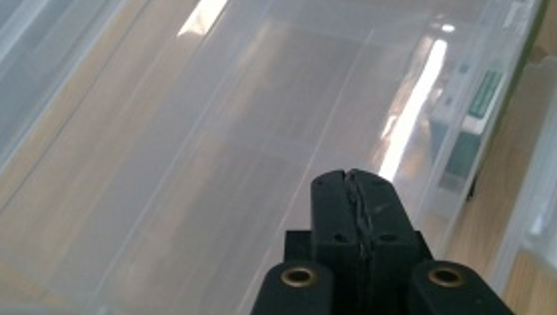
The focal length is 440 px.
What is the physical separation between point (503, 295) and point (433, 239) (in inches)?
2.16

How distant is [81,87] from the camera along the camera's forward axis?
0.477m

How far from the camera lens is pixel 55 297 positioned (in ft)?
1.208

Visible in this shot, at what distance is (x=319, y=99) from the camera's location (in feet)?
1.218

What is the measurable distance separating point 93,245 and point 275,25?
0.855 feet

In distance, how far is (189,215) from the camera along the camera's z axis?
362 millimetres

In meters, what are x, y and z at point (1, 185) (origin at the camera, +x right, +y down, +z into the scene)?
(-0.275, 0.029, 0.445)

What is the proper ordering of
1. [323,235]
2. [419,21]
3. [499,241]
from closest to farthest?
[323,235], [499,241], [419,21]

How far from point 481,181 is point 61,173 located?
1.233 feet

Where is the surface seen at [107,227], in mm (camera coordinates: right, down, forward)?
(-148, 61, 384)

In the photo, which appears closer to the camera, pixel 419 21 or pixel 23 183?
pixel 419 21

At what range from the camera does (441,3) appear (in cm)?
37.4

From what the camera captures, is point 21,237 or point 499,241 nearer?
point 499,241

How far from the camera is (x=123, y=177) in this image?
40.3cm

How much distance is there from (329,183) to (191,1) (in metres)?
0.420

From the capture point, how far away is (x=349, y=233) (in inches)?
3.31

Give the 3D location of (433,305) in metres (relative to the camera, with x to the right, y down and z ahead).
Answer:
(0.023, 0.022, 0.063)

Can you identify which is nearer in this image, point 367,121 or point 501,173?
point 501,173

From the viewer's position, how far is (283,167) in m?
0.353

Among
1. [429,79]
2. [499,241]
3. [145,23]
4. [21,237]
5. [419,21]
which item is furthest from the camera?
[145,23]

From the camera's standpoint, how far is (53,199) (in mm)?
418

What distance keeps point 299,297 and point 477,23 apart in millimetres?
354

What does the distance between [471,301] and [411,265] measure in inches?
0.63
